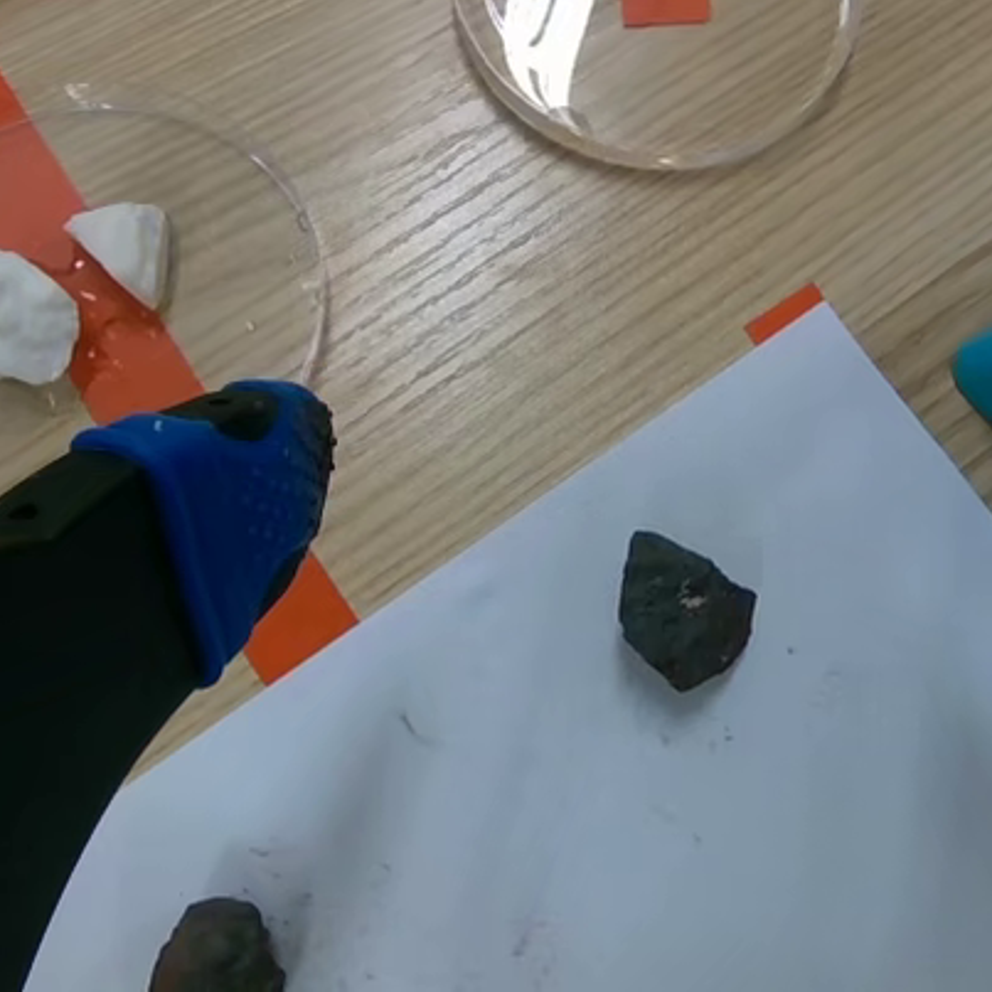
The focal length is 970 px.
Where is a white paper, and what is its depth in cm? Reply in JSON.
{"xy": [924, 796], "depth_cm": 18.2}
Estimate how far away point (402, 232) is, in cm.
20.0
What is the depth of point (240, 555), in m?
0.10
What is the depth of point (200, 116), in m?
0.20
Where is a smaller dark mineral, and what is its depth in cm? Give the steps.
Location: (683, 611)
Endpoints: (623, 575), (737, 657)
Size in the image = √((737 - 623)² + (657 - 575)²) = 140 px
True size ≈ 2.6 cm
Distance from the camera = focal length × true size / size in the image = 970 × 2.6 / 140 = 18.0 cm
